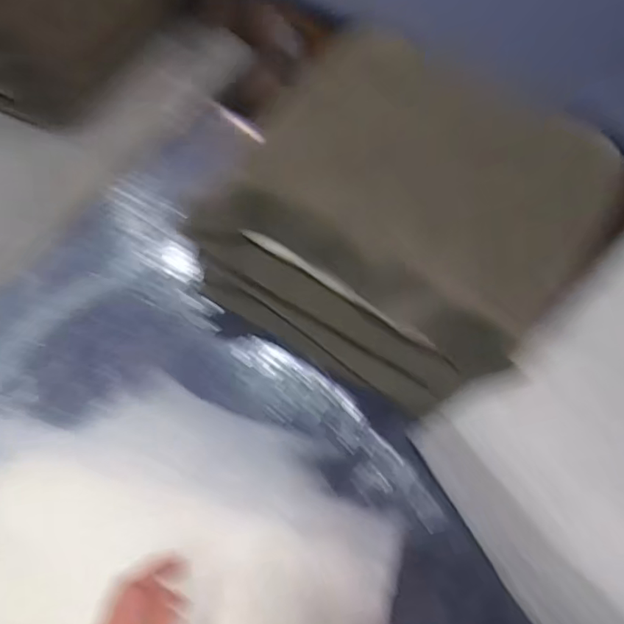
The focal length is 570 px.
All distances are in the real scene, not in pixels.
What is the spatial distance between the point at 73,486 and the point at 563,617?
1.869ft

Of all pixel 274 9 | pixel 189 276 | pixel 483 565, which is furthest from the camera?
pixel 274 9

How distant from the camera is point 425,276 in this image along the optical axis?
25.67 inches

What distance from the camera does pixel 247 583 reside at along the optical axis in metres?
0.589

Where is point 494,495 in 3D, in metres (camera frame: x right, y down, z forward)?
(0.203, 0.205, 0.634)

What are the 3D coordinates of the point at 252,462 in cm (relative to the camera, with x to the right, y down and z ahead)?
(-7.4, 18.6, 69.6)

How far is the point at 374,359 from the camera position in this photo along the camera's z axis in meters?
0.697

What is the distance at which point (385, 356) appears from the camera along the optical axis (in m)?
0.681

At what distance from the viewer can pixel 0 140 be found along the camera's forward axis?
1.032 metres

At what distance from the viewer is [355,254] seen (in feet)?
2.169

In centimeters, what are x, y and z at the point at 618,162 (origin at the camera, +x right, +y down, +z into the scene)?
(41.3, -20.0, 78.4)

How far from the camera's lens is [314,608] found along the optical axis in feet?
1.900

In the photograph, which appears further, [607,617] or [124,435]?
[124,435]

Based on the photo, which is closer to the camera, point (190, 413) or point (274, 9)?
point (190, 413)

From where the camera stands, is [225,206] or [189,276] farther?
[189,276]

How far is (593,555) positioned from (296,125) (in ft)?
2.071

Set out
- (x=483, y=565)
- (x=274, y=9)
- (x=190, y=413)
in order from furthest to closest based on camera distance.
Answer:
(x=274, y=9) > (x=190, y=413) > (x=483, y=565)

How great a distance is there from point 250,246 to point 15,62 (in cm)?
55.8

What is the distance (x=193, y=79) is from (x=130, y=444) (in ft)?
2.632

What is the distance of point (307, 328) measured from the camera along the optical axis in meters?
0.752

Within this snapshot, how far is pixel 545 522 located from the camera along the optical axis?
2.010ft

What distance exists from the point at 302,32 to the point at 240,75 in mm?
161

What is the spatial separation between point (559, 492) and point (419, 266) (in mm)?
286
